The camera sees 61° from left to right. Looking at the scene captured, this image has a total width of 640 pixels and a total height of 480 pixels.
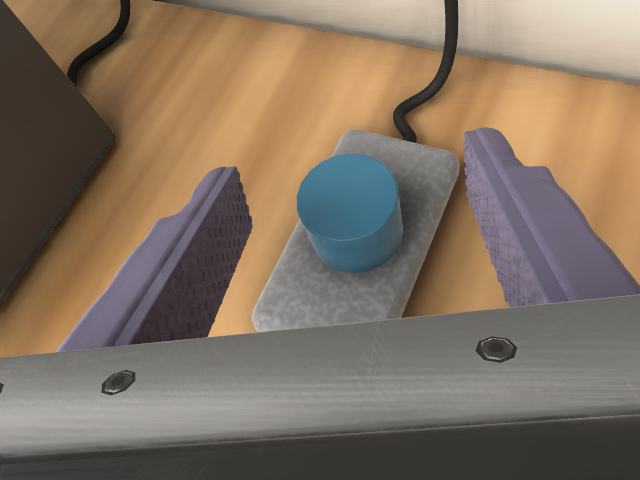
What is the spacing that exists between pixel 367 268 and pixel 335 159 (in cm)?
4.6

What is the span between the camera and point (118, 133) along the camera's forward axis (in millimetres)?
319

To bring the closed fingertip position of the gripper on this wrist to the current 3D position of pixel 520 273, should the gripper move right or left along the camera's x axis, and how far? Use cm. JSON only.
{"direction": "right", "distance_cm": 2.8}

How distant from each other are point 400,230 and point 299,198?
4.4 centimetres

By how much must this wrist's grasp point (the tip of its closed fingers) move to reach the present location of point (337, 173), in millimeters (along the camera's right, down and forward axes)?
(-4, -7, 31)

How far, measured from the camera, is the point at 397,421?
6.0 cm

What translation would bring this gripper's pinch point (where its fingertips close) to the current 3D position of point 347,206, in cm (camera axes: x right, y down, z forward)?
(0.0, 0.7, 2.3)

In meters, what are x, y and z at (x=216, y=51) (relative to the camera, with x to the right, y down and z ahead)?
(-0.064, -0.116, 0.335)

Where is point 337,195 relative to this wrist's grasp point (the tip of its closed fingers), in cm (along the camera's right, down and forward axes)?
(-0.4, 0.2, 2.6)

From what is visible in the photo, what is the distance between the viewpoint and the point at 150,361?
7.8 cm

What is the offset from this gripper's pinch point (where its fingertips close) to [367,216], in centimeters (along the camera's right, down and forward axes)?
(0.7, 1.1, 1.9)

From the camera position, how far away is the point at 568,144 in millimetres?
257

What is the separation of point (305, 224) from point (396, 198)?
0.036 m

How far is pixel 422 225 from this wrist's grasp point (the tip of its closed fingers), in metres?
0.059

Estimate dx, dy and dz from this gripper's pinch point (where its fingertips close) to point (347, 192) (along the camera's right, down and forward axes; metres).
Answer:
(0.000, 0.001, 0.026)

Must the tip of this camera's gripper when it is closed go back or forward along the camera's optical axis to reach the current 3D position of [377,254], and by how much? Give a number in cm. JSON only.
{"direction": "forward", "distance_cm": 3.1}

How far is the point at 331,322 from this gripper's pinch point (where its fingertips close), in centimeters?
6.4

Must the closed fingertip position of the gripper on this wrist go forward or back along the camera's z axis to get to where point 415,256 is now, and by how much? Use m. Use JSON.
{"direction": "forward", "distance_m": 0.043}

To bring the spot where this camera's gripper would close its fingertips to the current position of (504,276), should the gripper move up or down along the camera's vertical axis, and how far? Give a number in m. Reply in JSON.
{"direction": "down", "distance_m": 0.028}

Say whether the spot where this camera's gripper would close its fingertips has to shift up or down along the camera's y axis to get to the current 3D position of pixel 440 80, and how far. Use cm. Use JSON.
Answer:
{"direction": "up", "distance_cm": 6.1}
